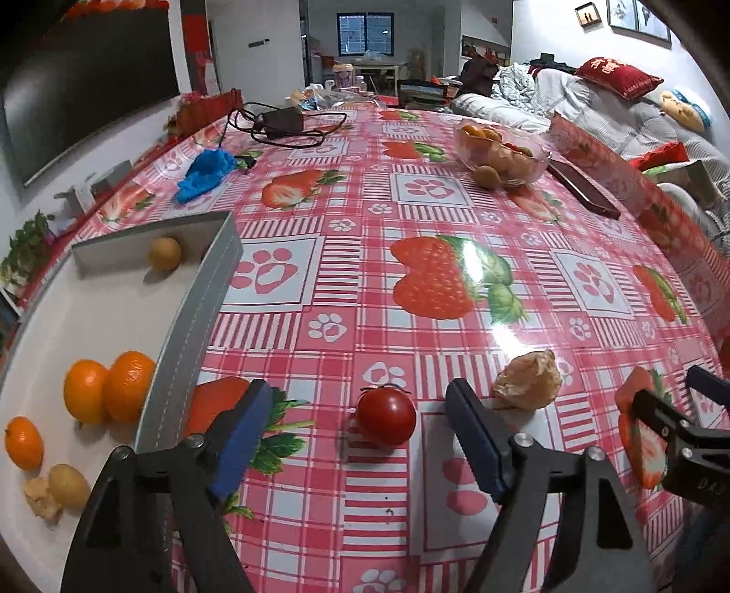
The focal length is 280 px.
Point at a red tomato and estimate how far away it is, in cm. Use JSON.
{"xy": [386, 414], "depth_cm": 9.6}
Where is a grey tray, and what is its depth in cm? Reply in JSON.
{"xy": [192, 319], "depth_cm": 12.1}
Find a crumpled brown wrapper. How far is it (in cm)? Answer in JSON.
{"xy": [528, 381], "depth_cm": 9.9}
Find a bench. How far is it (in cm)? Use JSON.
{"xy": [411, 183], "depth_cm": 25.6}
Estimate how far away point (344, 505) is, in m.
0.090
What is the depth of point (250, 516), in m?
0.085
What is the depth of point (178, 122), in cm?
158.8
